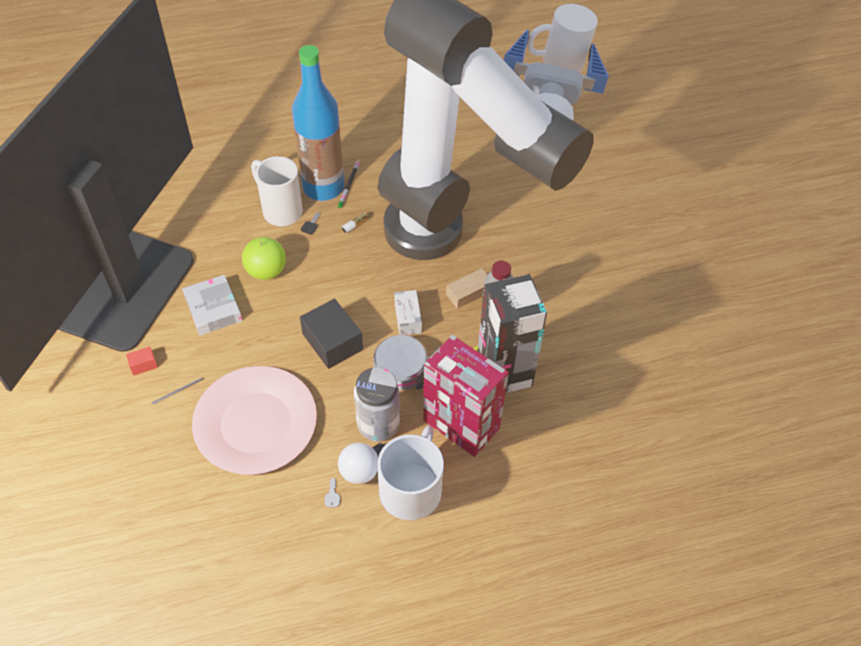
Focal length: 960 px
What's the depth of the key near column 310, row 225 in this frame?
1) 1.68 meters
2) 1.10 meters
3) 0.72 meters
Answer:
1
Compute the depth of the bottle near column 317, row 132 in camera coordinates.
1) 0.88 meters
2) 1.59 meters
Answer:
2
how far away is the box near column 464, row 395 from the camera in this shot
1) 1.32 meters
2) 0.76 meters
Answer:
1
